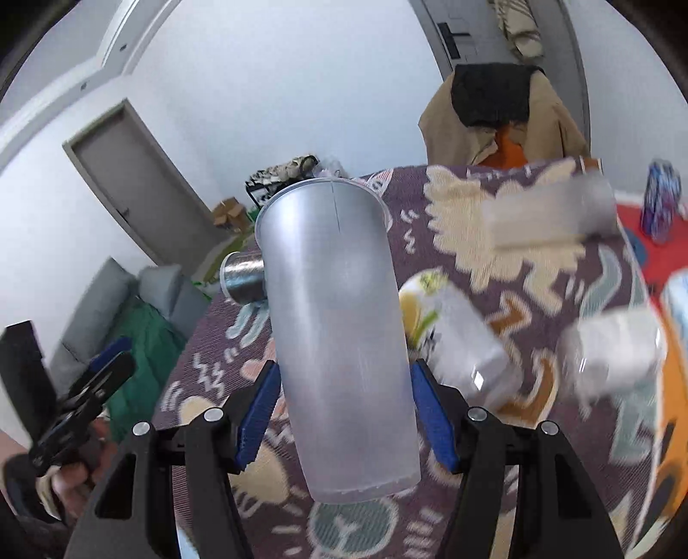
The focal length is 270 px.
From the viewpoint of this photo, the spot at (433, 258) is 32 cm away.
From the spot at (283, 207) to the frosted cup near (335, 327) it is 6 cm.
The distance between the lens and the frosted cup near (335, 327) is 10 cm.
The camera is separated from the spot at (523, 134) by 53 cm.
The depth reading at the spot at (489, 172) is 34 cm.
